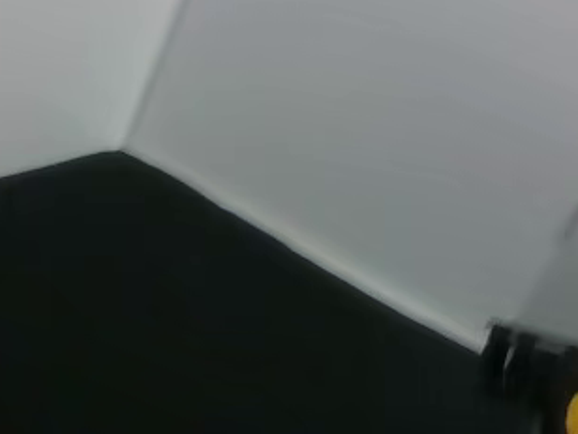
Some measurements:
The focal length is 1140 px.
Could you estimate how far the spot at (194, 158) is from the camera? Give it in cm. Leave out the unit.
103.7
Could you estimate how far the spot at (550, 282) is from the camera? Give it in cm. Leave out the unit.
97.3
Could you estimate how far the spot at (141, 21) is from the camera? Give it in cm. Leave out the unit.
97.7
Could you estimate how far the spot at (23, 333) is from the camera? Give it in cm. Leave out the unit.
70.2
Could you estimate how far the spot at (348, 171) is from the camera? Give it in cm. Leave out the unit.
100.1
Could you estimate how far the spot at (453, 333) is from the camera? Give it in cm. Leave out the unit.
99.7
